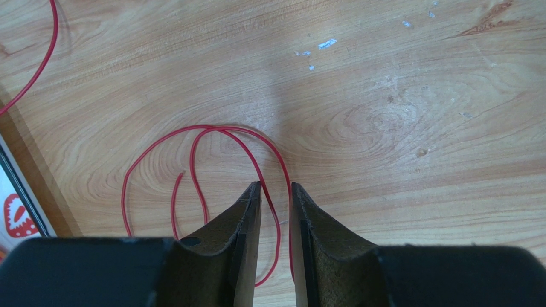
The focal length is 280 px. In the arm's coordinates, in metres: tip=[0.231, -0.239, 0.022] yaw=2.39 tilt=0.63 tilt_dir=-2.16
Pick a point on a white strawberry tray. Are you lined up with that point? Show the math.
White strawberry tray: at (15, 211)
Going straight down, the gripper lands at: (278, 182)
Gap right in the picture ~ -0.182 m
Gap up in the picture ~ -0.031 m
Picture right, in the arm's axes = (cos(yaw), sin(yaw)) = (cos(2.39), sin(2.39)) = (-0.731, 0.683)
Picture up, in the arm's axes = (-sin(yaw), cos(yaw)) = (-0.683, -0.731)
Move = gap right * picture right + gap up * picture up = -0.182 * (-0.731, 0.683) + (-0.031) * (-0.683, -0.731) = (0.154, -0.102) m
New position = tip + move = (0.231, -0.239) + (0.154, -0.102) = (0.385, -0.341) m
Distance to move = sqrt(0.154**2 + (-0.102)**2) = 0.185 m
Lined up (within 0.02 m)? 0.185 >= 0.02, so no
